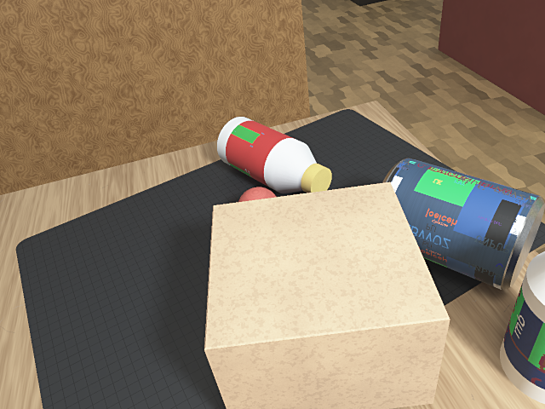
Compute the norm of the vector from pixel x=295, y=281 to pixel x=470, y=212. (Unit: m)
0.146 metres
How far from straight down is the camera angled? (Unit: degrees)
51°
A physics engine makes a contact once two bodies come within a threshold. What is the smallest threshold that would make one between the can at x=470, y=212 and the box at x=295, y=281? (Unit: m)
0.005 metres
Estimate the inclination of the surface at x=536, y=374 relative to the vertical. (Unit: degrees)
0°
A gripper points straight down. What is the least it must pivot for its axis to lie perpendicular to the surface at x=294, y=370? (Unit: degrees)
90°
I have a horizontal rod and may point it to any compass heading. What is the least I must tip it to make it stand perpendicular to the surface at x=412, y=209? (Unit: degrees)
38°
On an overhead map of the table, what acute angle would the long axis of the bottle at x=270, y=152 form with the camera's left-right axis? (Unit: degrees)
46°
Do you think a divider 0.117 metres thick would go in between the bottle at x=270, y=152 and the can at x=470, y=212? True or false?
false
